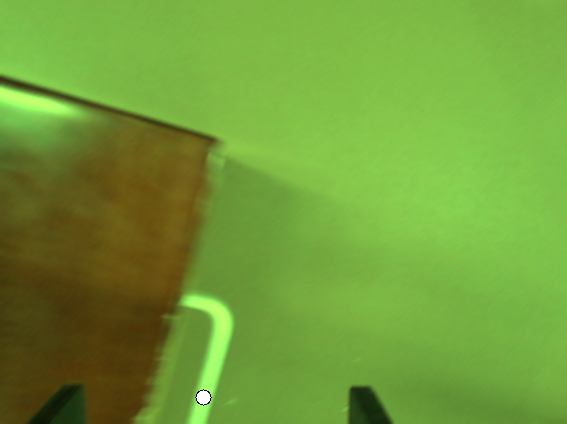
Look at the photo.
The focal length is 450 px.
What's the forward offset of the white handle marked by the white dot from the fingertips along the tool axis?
280 mm from the fingertips.
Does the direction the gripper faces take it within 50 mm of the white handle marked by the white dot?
No
